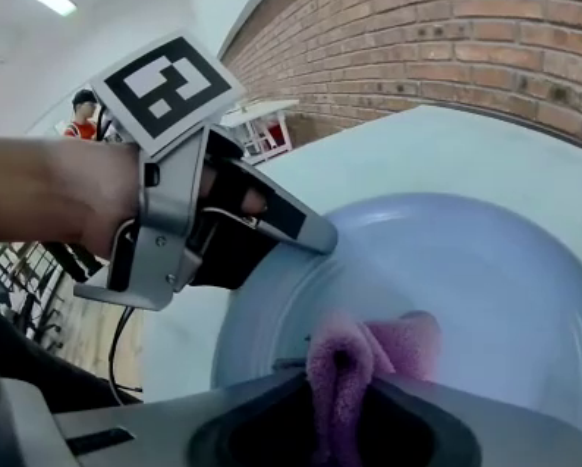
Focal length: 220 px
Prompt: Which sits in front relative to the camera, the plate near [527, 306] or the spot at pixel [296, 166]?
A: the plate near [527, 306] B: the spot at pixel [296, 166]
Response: A

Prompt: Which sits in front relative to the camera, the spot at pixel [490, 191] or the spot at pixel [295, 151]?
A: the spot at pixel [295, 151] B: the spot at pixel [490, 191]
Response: B

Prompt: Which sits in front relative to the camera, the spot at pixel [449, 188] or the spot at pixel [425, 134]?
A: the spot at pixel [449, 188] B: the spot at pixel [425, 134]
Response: A

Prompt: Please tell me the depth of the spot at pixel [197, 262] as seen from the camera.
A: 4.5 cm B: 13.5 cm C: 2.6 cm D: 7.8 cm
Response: B

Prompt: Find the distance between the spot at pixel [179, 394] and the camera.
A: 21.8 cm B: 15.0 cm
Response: B

